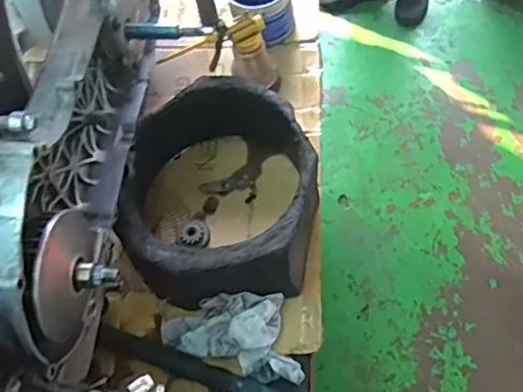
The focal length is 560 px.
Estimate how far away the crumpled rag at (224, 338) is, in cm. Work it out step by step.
Endpoints: (161, 323), (305, 376)
Real span ~ 18.1 cm
Span in the image = sqrt((305 - 161)**2 + (376 - 323)**2) = 153 px
Depth = focal length * real span / span in the image = 560 * 18.1 / 153 = 66.2 cm
